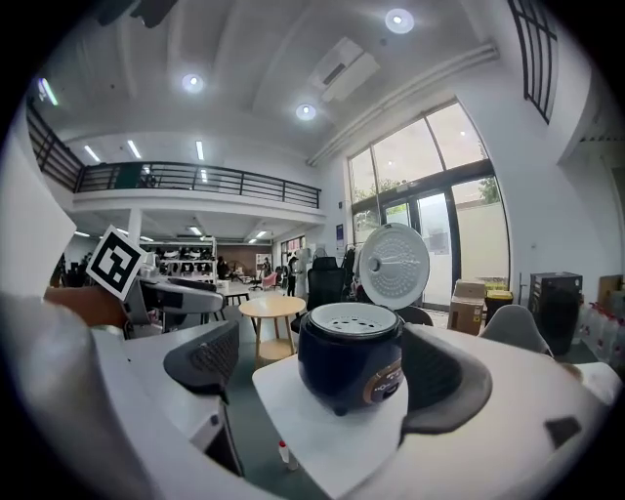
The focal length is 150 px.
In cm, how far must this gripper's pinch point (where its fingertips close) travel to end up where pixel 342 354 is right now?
22.7

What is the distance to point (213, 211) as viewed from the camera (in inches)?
154.06

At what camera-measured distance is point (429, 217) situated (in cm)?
309.2

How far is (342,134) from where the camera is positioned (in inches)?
176.22

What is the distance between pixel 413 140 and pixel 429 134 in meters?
0.50

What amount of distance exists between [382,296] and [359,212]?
198.36 inches

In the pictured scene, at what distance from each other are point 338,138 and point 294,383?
6513 mm

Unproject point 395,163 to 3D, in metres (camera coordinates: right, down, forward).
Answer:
(2.475, -2.773, 3.772)

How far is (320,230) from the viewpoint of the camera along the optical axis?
6.46 meters

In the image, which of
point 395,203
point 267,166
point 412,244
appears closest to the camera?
point 412,244

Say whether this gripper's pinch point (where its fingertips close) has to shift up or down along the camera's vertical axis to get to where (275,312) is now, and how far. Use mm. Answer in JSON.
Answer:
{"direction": "down", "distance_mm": 486}

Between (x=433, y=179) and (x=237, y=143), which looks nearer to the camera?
(x=433, y=179)

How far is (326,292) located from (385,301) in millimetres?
1605

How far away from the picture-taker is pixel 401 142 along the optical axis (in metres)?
3.52

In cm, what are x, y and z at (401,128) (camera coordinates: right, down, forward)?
(274.1, -397.5, 342.0)

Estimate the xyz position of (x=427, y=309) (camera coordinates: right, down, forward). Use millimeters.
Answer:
(2797, 1369, 3041)

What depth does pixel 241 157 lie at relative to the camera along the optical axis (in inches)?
191.74

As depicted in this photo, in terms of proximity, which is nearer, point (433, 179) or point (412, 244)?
point (412, 244)

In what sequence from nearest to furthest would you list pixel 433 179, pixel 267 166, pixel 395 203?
pixel 433 179, pixel 395 203, pixel 267 166

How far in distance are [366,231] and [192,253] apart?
5729 millimetres

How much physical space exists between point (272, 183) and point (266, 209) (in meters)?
1.33

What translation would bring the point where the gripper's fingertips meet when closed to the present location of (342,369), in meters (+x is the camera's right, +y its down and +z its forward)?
(0.063, 0.185, 0.150)

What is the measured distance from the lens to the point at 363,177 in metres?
4.90

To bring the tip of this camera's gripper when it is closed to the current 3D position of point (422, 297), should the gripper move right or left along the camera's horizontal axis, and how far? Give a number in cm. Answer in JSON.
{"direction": "right", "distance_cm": 272.0}

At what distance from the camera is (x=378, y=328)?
319mm

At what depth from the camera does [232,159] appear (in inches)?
184.83

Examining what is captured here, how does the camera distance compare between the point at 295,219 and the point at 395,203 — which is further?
the point at 295,219
